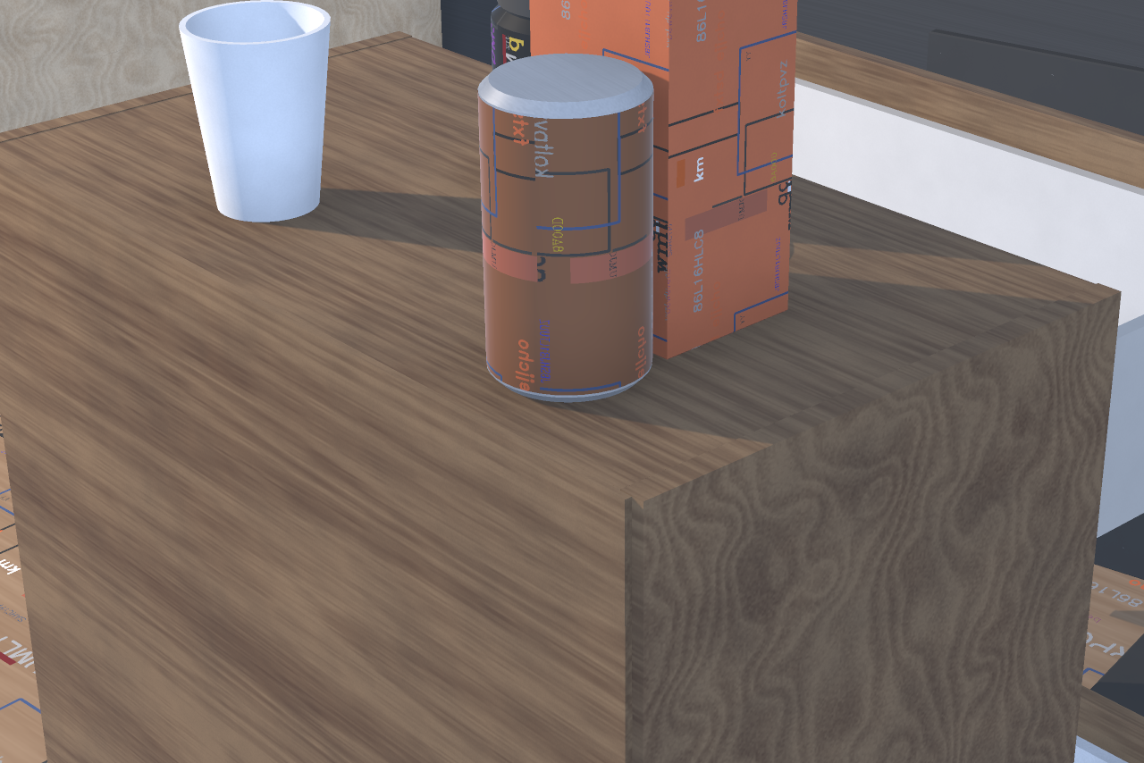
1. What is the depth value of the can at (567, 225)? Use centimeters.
84.9 centimeters
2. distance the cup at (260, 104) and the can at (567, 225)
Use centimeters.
23.5 centimeters
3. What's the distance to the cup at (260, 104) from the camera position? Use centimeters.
102.7 centimeters
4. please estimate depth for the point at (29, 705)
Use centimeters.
147.5 centimeters
